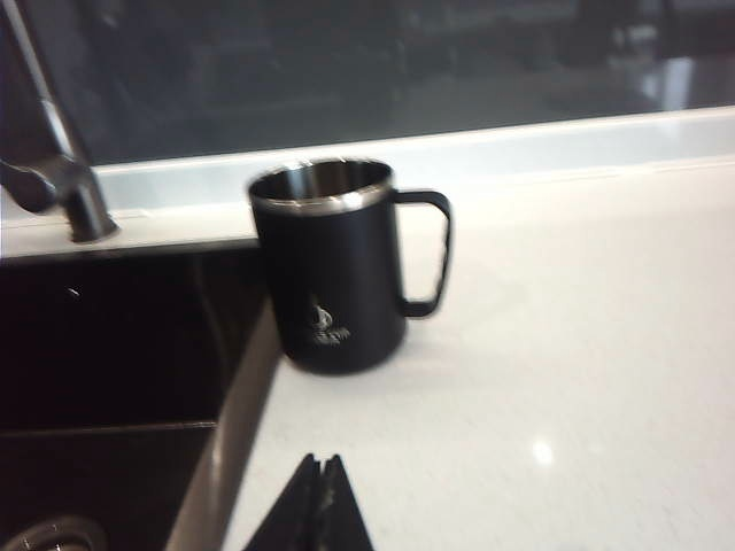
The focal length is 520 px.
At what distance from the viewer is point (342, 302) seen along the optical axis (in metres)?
0.284

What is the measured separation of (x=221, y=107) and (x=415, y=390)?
0.425 metres

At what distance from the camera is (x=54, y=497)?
0.795ft

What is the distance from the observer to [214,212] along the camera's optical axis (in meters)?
0.593

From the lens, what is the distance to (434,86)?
56.8 cm

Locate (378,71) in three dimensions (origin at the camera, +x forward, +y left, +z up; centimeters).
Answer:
(56.1, -0.5, 21.7)

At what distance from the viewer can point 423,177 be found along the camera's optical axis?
593 millimetres

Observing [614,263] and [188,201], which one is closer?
[614,263]

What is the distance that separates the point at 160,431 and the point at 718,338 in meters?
0.322

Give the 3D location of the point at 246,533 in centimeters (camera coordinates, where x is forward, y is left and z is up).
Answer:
(21.9, 5.3, -10.8)

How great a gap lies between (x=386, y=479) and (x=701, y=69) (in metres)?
0.569

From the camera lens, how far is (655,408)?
26.3 cm

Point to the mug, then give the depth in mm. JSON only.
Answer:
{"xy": [331, 265], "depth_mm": 273}

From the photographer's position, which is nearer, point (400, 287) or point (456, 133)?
point (400, 287)

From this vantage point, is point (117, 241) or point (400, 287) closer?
point (400, 287)

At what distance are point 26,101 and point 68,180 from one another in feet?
0.278

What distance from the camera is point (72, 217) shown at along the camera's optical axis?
0.549m

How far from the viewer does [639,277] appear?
383 millimetres
